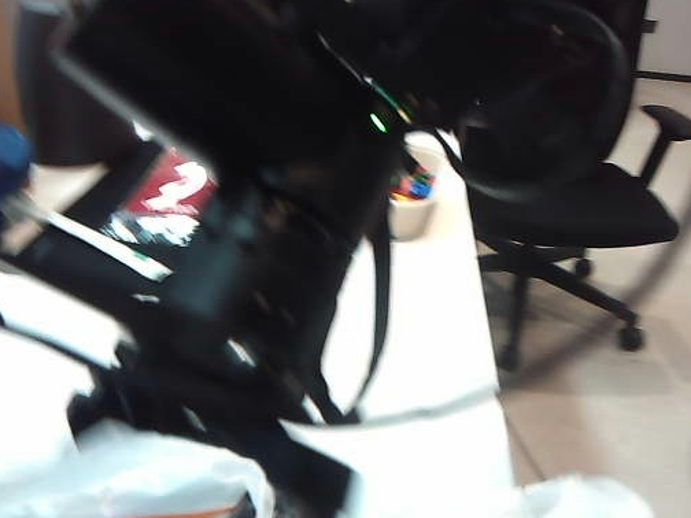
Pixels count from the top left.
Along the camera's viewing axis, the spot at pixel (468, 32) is 7.4 in out.
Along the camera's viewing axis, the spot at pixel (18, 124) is 26.1 in out.
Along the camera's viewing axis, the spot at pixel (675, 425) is 62.2 in out.
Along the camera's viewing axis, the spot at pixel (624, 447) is 59.0 in out.
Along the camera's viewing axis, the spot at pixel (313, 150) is 7.5 in out.
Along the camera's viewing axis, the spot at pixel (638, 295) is 83.0 in out.
